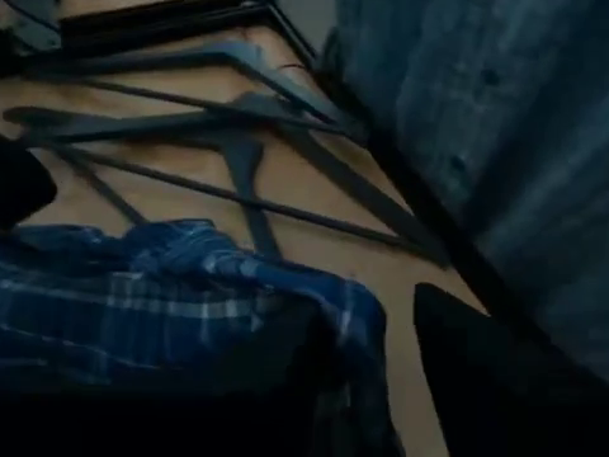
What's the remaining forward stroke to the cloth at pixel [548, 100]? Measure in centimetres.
19.6 cm
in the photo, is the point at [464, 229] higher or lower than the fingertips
higher
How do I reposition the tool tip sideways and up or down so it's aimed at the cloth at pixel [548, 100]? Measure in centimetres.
right by 13.8 cm, up by 4.0 cm
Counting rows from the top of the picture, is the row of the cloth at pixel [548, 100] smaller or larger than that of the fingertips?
smaller
